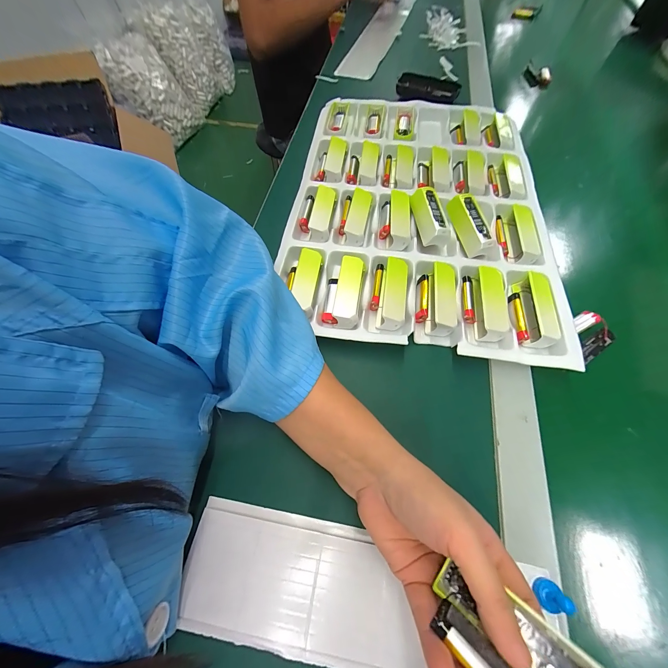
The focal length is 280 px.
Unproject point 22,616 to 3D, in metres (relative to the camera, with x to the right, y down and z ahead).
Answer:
(-0.130, 0.118, 0.117)

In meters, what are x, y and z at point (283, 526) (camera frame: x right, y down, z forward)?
(-0.039, 0.151, 0.221)

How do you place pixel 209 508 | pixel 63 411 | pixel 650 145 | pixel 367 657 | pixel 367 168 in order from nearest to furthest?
pixel 63 411, pixel 367 657, pixel 209 508, pixel 367 168, pixel 650 145

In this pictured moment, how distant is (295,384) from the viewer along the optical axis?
8.38 inches

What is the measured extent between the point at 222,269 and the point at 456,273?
244mm

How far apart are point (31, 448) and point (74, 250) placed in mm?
96

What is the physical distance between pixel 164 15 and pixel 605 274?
112.67 inches

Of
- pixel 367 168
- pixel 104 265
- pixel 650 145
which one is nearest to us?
pixel 104 265

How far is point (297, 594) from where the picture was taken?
0.201 m

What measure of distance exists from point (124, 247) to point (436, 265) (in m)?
0.282

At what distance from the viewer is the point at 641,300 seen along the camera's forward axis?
0.618m

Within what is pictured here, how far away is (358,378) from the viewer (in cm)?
29.5

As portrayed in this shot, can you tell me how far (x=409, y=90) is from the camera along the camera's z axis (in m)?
0.507

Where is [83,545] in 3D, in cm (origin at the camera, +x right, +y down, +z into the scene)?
(-12.8, 10.8, 14.3)

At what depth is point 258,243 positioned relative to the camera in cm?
23.9

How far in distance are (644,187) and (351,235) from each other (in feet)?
2.776

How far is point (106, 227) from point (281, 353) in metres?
0.130

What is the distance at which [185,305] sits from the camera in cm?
19.0

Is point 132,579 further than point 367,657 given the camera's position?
No

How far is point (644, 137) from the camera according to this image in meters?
0.675

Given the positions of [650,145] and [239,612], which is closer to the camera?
[239,612]

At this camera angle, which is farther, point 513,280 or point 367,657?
point 513,280

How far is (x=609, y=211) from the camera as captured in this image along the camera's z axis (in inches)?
29.39
